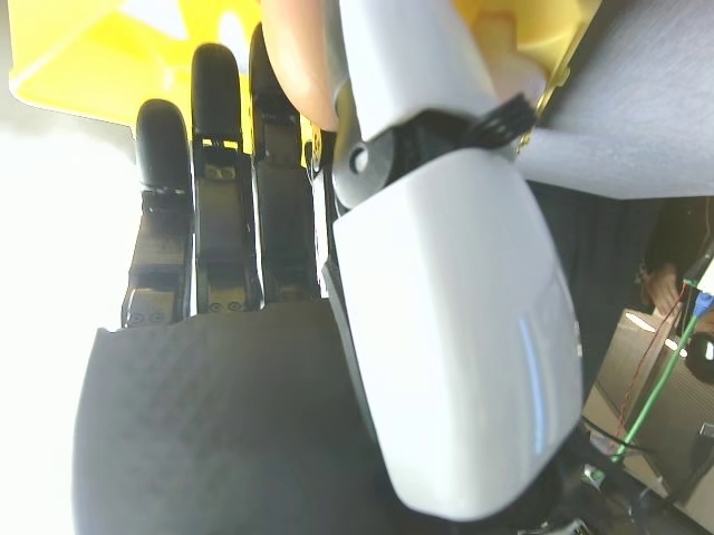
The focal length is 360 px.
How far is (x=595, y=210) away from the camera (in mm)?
848

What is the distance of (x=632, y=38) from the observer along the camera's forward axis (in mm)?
125

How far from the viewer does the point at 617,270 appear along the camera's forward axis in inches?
35.56

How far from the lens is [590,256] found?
88.6 cm

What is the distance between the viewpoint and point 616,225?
2.829 ft

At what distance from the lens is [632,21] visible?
11.5cm

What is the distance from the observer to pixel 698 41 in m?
0.114

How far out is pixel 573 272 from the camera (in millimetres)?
898

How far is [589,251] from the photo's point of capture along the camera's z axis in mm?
881

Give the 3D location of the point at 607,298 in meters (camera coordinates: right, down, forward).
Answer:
(0.665, 0.031, 0.929)
